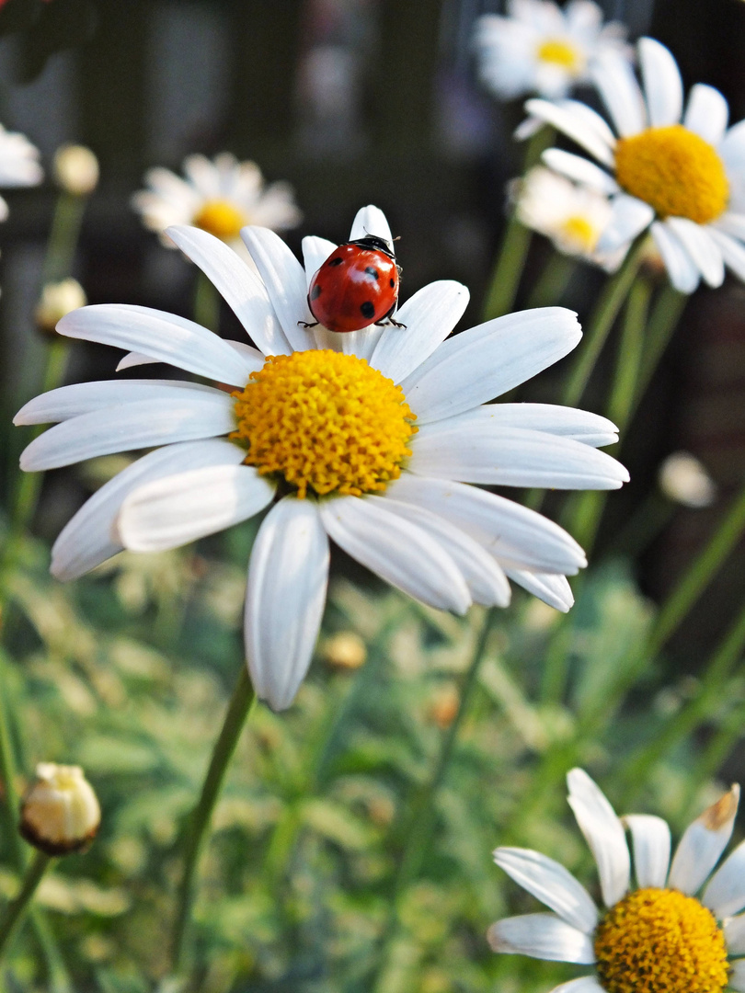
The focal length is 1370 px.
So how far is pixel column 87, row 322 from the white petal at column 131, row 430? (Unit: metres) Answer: Somewhere around 0.009 metres.
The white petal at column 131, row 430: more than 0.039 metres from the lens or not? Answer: yes
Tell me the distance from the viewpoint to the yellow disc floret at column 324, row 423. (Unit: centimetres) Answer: I'd say 9.1 centimetres.
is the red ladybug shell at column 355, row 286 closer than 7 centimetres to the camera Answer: no
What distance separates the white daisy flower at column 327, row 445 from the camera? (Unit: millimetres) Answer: 91 millimetres.
